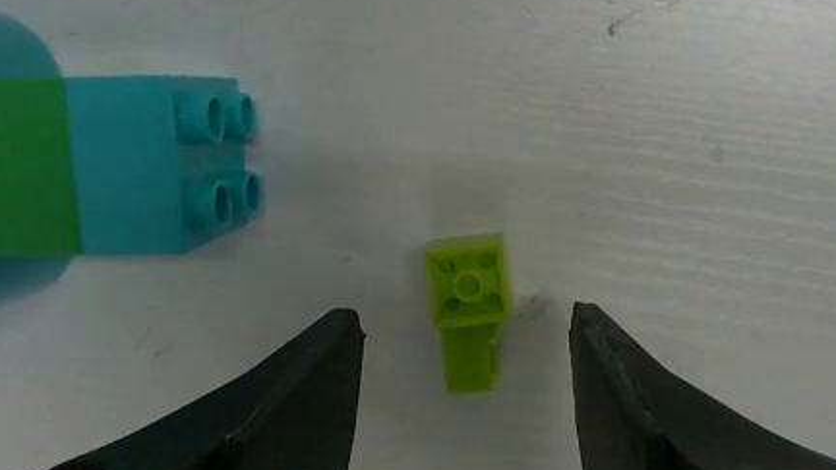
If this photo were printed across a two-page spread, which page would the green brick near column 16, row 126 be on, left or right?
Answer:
Left
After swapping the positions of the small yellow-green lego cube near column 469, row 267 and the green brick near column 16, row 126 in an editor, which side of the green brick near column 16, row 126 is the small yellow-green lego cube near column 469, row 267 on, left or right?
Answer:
Left
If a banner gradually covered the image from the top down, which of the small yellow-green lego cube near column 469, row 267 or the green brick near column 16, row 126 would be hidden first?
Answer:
The green brick
